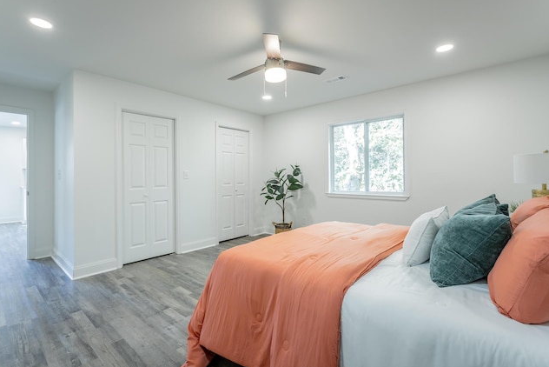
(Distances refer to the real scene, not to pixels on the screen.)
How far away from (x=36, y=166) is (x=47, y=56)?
1.92 m

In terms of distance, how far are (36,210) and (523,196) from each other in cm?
647

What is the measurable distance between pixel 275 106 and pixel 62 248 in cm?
390

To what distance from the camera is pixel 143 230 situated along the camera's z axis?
3747mm

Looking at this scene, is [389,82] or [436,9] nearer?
[436,9]

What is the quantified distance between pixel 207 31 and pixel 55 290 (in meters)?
3.07

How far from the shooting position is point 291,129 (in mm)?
5026

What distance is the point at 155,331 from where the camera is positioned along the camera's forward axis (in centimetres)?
201

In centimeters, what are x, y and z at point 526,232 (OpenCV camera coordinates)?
(105, 20, 109)

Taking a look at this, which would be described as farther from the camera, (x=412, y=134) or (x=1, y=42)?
(x=412, y=134)

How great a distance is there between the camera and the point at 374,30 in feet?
7.63

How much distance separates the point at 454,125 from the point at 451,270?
2.84 meters

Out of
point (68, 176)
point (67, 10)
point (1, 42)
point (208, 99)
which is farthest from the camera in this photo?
point (208, 99)

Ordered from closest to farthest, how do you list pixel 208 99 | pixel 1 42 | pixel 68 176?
pixel 1 42
pixel 68 176
pixel 208 99

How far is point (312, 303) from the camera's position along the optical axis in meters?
1.26

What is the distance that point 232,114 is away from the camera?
4.90m

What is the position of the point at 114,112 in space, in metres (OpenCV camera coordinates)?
(-2.11, -0.93, 3.41)

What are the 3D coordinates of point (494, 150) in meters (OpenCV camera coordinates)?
(2.63, -0.40, 3.12)

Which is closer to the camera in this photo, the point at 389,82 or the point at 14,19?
the point at 14,19

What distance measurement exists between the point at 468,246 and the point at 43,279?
13.6 feet

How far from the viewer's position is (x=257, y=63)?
9.69 feet

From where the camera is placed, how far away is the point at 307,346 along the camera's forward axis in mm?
1204

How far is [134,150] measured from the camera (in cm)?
364
